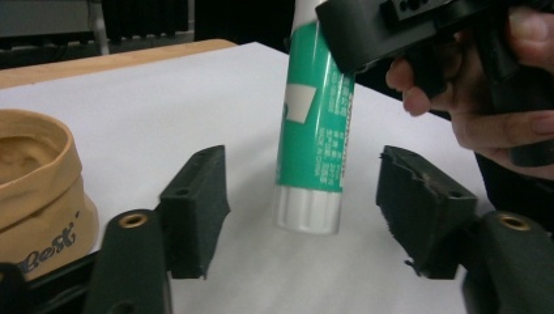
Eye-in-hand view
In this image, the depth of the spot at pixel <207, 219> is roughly 80 millimeters.
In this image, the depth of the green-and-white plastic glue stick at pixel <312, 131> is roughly 98 millimeters.
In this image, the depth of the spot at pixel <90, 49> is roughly 1871 millimeters.
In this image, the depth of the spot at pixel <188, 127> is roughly 308 millimeters.
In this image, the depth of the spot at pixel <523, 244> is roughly 59 millimeters.
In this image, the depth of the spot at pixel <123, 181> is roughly 230 millimeters.
